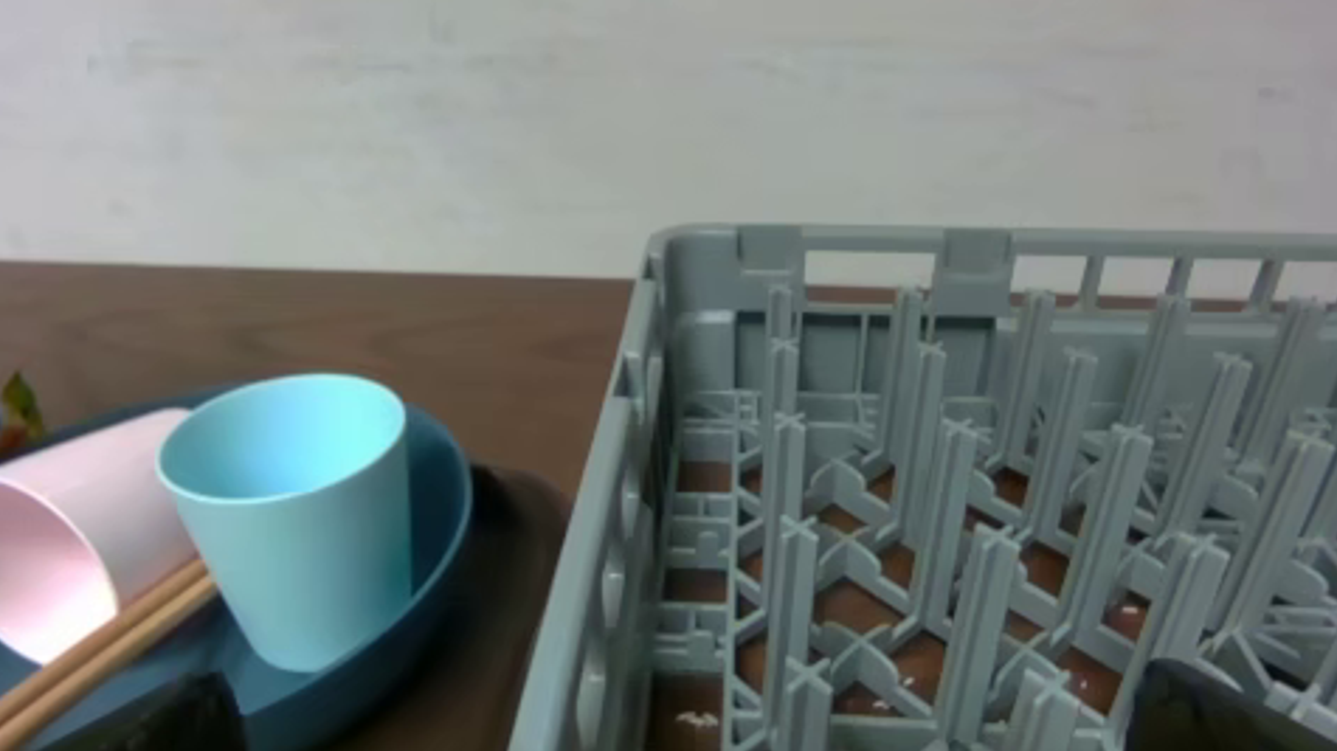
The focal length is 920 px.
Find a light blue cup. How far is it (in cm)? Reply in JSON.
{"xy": [282, 459], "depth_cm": 31.3}
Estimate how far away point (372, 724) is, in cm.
30.1
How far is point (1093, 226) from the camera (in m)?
0.572
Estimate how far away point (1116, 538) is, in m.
0.290
